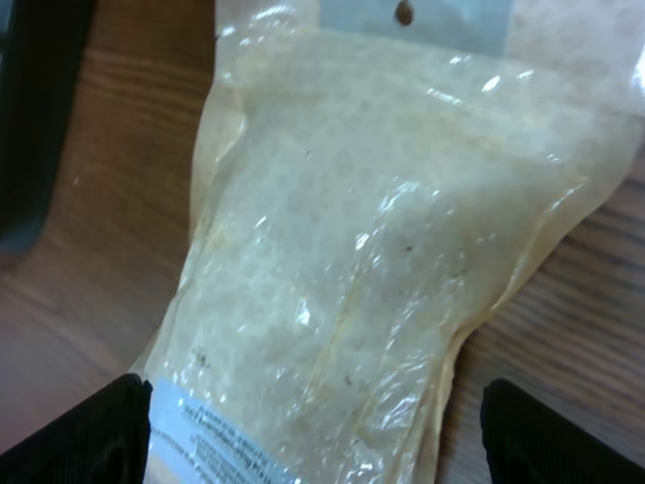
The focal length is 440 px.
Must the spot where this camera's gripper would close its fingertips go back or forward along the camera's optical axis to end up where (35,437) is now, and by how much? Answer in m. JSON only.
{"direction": "back", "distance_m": 0.028}

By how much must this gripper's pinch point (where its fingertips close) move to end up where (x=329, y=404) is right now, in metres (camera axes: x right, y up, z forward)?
(0.002, -0.017, 0.043)

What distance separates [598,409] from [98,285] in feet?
0.822

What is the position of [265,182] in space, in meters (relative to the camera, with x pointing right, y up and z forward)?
(-0.020, 0.021, 0.152)

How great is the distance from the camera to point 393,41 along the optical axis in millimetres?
145

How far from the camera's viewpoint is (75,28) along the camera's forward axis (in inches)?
10.67

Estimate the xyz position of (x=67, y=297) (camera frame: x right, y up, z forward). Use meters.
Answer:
(-0.159, -0.035, 0.273)

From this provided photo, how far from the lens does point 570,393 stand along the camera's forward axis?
0.132 meters

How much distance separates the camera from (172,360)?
0.542ft

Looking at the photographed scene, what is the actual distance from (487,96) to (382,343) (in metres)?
0.081

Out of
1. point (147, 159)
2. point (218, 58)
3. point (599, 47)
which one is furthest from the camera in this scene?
point (147, 159)

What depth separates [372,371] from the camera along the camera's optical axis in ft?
0.439

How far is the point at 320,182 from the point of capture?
5.61 inches

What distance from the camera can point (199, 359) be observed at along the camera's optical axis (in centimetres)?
15.9

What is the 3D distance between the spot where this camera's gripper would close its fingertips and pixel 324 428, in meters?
0.050

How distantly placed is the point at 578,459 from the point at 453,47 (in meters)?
0.118

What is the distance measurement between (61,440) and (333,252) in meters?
0.088

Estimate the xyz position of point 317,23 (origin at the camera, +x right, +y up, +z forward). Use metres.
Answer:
(-0.002, 0.080, 0.159)

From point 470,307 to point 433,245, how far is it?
0.071ft

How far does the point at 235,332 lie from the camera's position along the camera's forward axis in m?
0.153

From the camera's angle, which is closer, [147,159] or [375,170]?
[375,170]

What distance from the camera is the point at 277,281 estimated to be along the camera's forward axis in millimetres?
147

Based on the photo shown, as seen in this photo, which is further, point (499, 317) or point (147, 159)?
point (147, 159)

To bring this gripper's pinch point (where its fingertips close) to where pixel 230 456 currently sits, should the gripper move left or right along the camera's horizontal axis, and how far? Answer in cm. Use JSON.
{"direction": "left", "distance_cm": 3.3}

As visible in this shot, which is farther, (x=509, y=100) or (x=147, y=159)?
(x=147, y=159)

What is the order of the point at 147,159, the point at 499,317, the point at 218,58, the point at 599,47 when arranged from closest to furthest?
the point at 599,47 → the point at 499,317 → the point at 218,58 → the point at 147,159

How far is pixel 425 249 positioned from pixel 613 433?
0.253 ft
